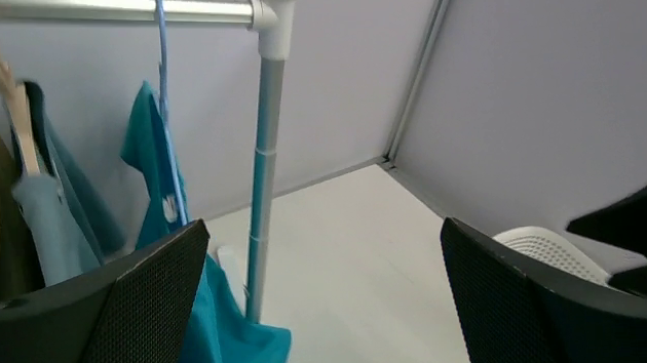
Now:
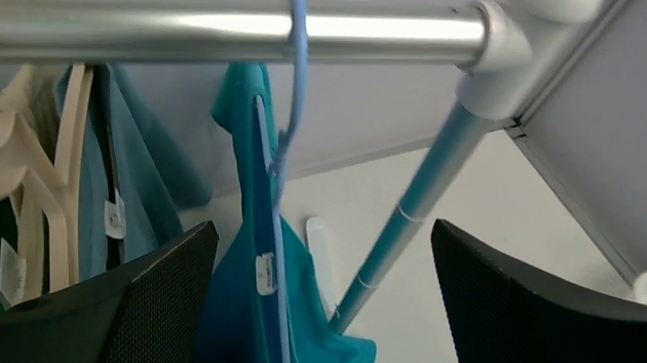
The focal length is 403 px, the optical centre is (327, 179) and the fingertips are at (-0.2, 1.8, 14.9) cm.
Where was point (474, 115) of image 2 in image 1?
[268, 59]
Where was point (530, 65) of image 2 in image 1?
[281, 24]
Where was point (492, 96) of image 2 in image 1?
[271, 45]
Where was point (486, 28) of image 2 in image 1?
[252, 6]
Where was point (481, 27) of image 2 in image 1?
[250, 7]
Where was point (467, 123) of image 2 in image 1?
[268, 68]
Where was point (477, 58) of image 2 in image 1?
[252, 21]
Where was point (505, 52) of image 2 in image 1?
[264, 17]
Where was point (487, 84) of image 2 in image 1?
[265, 38]
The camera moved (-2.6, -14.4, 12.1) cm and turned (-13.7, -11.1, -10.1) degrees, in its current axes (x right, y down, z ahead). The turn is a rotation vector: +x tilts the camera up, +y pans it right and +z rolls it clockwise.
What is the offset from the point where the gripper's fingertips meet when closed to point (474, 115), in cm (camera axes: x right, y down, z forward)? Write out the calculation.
Same point in image 1: (268, 59)
Lens distortion: small
With the camera's turn undone = (268, 59) rotated by (13.7, 11.1, 10.1) degrees = (378, -58)
Parallax in y = -58 - 115 = -173 px
Pixels from centre = -58 - 179 = -237 px
Depth = (focal length * move down - pixels from centre * move ahead) / parallax = (403 * (-14.4) - (-237) * 12.1) / (-173) = (-5803.2 - (-2867.7)) / (-173) = -2935.5 / (-173) = 17.0 cm
Right of the camera = (x - centre x) * depth / focal length = (474 - 327) * 17.0 / 403 = 6.2 cm
Down from the camera = (y - centre y) * depth / focal length = (115 - 179) * 17.0 / 403 = -2.7 cm
From the fingertips = (right, down, depth) - fingertips = (6.2, -2.7, 17.0) - (-0.2, 1.8, 14.9) = (6.4, -4.5, 2.1) cm
Is that point where the fingertips would close? no
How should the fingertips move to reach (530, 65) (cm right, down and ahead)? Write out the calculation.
Same point in image 1: (281, 24)
Lens distortion: small
With the camera's turn undone = (281, 24) rotated by (13.7, 11.1, 10.1) degrees = (400, -100)
Parallax in y = -100 - 65 = -165 px
Pixels from centre = -100 - 179 = -279 px
Depth = (focal length * move down - pixels from centre * move ahead) / parallax = (403 * (-14.4) - (-279) * 12.1) / (-165) = (-5803.2 - (-3375.9)) / (-165) = -2427.3 / (-165) = 14.7 cm
Right of the camera = (x - centre x) * depth / focal length = (530 - 327) * 14.7 / 403 = 7.4 cm
Down from the camera = (y - centre y) * depth / focal length = (65 - 179) * 14.7 / 403 = -4.2 cm
From the fingertips = (right, down, depth) - fingertips = (7.4, -4.2, 14.7) - (-0.2, 1.8, 14.9) = (7.6, -6.0, -0.2) cm
Is that point where the fingertips would close? no
